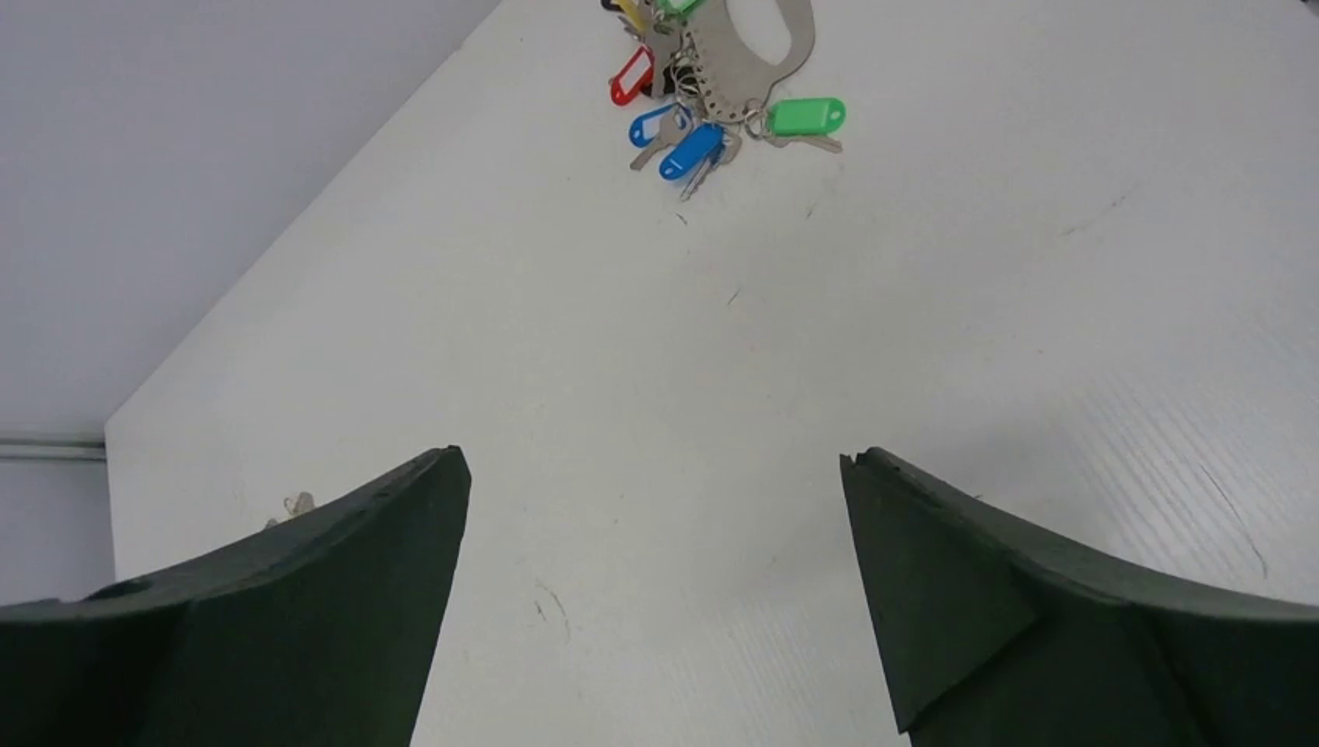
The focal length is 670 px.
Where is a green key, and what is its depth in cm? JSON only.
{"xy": [798, 115], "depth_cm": 40.4}
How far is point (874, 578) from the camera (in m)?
0.129
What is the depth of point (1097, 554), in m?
0.089
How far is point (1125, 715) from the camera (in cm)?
6.0
